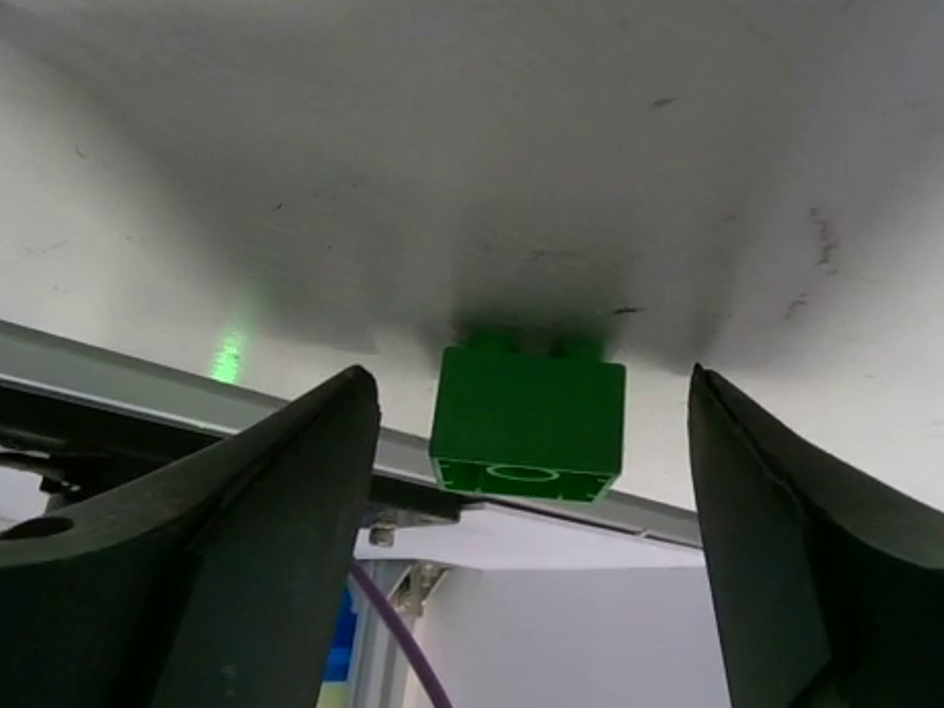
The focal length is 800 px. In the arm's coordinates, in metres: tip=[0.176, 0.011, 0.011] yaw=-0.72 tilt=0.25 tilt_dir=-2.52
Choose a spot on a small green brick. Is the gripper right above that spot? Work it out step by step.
Small green brick: pixel (527, 425)
Spot straight below the gripper: (531, 382)
Error right in the image ≈ 0.000 m
Error up in the image ≈ 0.011 m (measured in the arm's xy plane; from this camera angle, the point appears below the landing spot)
Image right, in the arm's axes = (cos(yaw), sin(yaw)) = (cos(-0.72), sin(-0.72)) = (0.752, -0.659)
Image up, in the arm's axes = (-sin(yaw), cos(yaw)) = (0.659, 0.752)
Move = error right × image right + error up × image up = 0.000 × (0.752, -0.659) + 0.011 × (0.659, 0.752) = (0.007, 0.008) m
Target = tip + move = (0.176, 0.011) + (0.007, 0.008) = (0.183, 0.019) m
Distance to move = √(0.007² + 0.008²) = 0.011 m
Lined up (within 0.02 m)? 0.011 < 0.02, so yes
